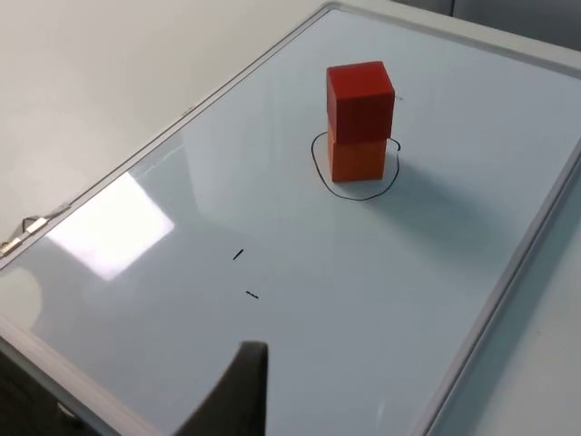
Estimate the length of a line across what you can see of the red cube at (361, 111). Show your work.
Physical size ≈ 6.6 cm
Endpoints: (357, 64), (364, 141)
Size in pixels = √((364 − 357)² + (141 − 64)²) = 77 px
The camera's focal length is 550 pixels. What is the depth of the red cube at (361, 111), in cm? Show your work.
Depth = focal length × physical size ÷ size in pixels = 550 × 6.6 ÷ 77 = 47.1 cm
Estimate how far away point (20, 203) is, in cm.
55.2
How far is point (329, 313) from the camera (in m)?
0.442
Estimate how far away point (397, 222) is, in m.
0.500
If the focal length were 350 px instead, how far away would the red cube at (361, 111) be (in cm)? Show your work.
Depth = focal length × physical size ÷ size in pixels = 350 × 6.6 ÷ 77 = 30.0 cm
